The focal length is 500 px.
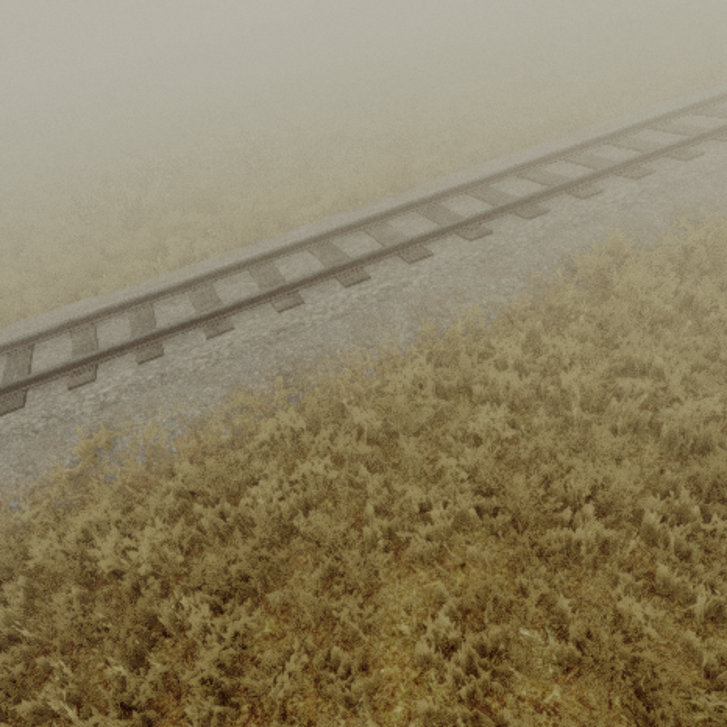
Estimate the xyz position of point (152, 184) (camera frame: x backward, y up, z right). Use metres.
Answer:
(-17.56, 5.95, -7.22)

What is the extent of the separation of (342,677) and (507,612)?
5.39ft

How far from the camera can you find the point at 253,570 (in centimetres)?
486

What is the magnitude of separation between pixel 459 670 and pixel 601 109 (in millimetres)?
15395

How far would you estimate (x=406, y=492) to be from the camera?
5368 mm

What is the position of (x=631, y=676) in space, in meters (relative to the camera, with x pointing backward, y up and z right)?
(-3.83, -2.53, 2.15)

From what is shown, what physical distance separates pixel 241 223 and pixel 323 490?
304 inches

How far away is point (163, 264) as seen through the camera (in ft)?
38.2

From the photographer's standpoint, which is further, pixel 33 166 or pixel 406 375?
pixel 33 166

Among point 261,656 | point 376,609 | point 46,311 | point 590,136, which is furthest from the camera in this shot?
point 590,136

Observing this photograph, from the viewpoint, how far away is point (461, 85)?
20.8m

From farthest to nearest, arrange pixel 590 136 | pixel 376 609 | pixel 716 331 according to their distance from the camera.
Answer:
pixel 590 136 > pixel 716 331 > pixel 376 609

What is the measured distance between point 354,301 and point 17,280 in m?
8.99

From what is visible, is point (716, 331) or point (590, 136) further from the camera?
point (590, 136)

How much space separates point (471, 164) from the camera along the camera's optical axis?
14.0 meters

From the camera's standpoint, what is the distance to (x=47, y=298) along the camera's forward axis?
11.4 m

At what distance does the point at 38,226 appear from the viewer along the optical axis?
16164mm

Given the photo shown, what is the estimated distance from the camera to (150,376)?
24.7ft

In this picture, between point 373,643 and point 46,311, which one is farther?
point 46,311

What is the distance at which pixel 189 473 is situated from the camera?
20.4 ft

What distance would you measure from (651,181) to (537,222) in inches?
99.3

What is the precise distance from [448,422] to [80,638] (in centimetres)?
464
